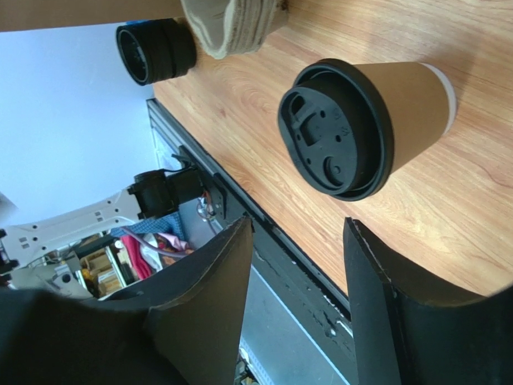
[request] How much farther forward along the gripper's axis is the cup located at x=368, y=125 than the fingertips? Roughly is fine.
[reply] 66 mm from the fingertips.
[request] Find the left/right offset of the cup located at x=368, y=125 relative to the tips of the gripper. Roughly is fine.
[reply] Best guess: 39 mm to the right.
